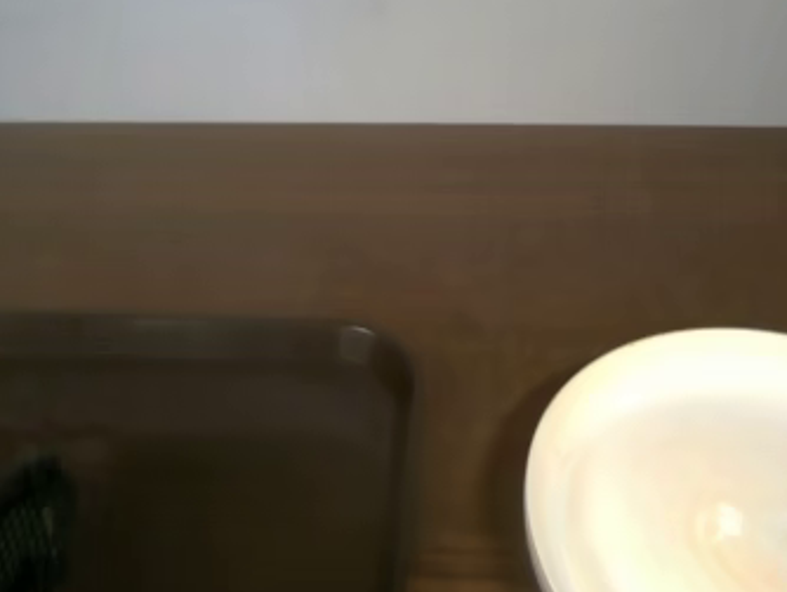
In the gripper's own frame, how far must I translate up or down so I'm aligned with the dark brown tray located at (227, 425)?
15.5 cm down
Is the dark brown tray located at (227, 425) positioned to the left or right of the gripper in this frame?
left
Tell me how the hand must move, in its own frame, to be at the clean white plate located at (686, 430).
10.5 cm right, 14.3 cm down, 18.0 cm forward
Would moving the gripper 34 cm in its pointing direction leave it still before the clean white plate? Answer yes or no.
no
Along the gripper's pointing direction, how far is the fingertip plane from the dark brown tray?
approx. 19.5 cm
